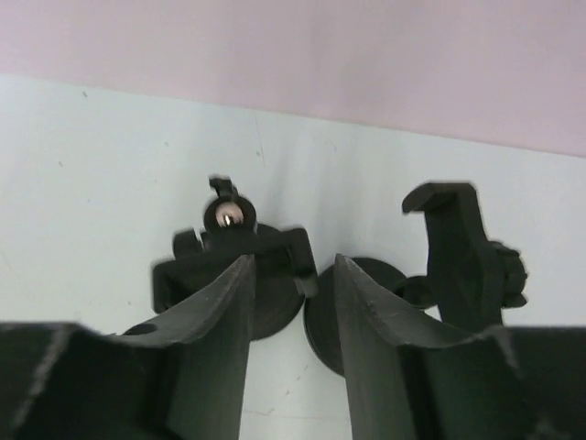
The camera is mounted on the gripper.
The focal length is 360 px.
How far away from the fingertips is the phone stand near column 233, row 247 in meters?
Answer: 0.035 m
